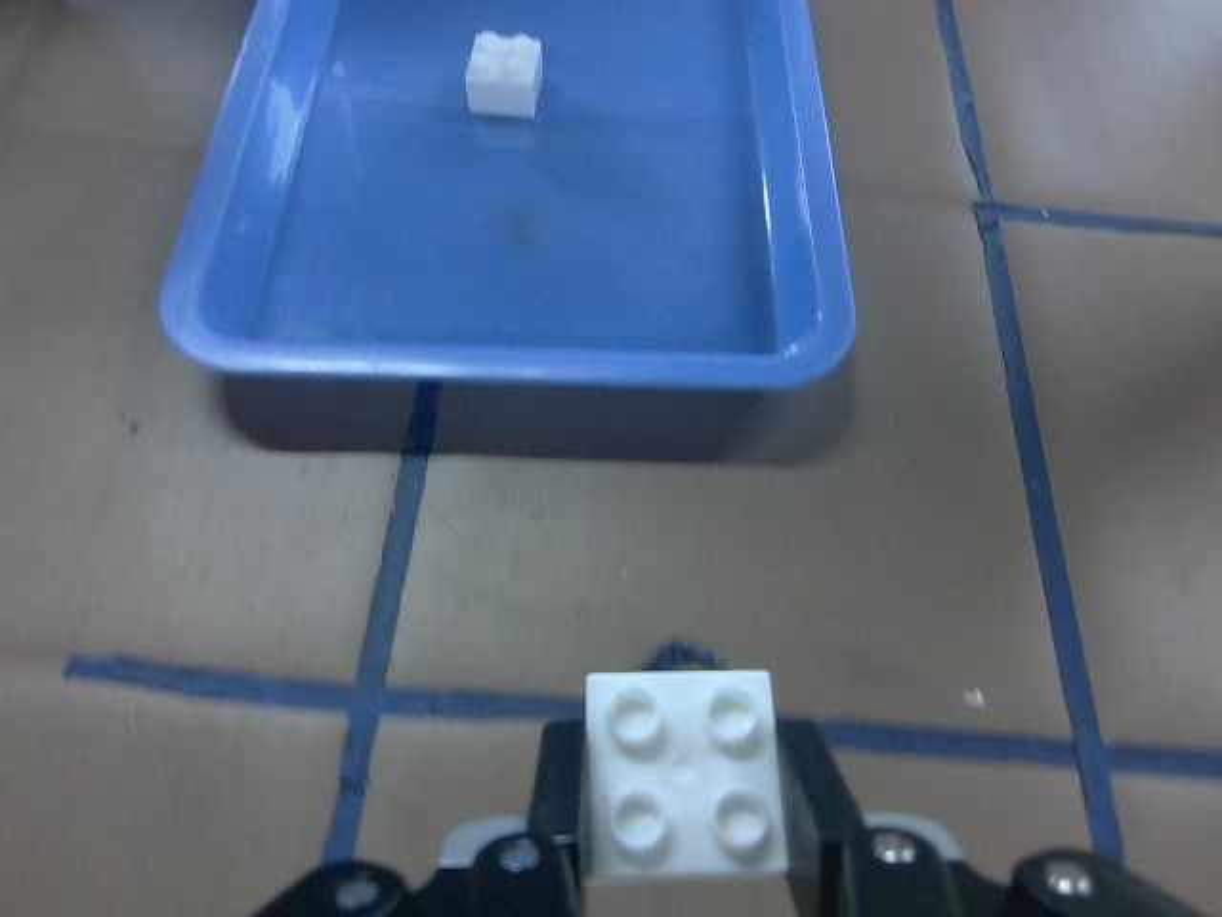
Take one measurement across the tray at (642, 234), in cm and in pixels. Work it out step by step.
True size ≈ 26.6 cm
Edge pixels: (195, 194), (835, 194)
Apparent size = 835 − 195 = 640 px
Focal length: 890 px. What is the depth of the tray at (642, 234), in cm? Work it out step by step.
Distance = focal length × true size / apparent size = 890 × 26.6 / 640 = 37.0 cm
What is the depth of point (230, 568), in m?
0.313
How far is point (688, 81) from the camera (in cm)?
45.4
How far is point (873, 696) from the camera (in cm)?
29.8
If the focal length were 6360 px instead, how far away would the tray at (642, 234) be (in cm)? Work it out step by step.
Distance = focal length × true size / apparent size = 6360 × 26.6 / 640 = 264.3 cm
